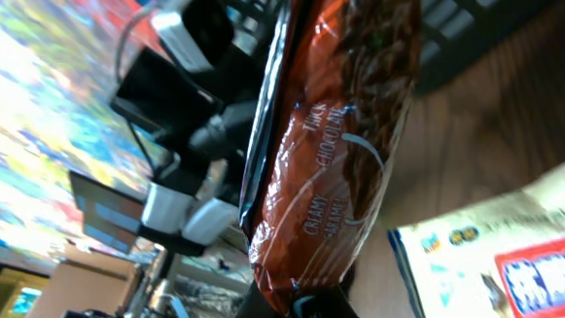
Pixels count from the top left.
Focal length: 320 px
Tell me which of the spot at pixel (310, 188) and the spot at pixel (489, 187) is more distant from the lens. the spot at pixel (489, 187)
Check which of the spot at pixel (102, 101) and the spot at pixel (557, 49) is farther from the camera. the spot at pixel (102, 101)
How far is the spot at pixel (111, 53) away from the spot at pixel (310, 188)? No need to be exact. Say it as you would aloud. one hundred seventeen centimetres
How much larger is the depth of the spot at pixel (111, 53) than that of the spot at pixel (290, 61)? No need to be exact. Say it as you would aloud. ninety-six centimetres
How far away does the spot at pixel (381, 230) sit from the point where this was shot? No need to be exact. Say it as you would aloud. thirty-four centimetres
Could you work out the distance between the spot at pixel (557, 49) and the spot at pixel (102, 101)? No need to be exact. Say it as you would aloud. one hundred thirty-six centimetres
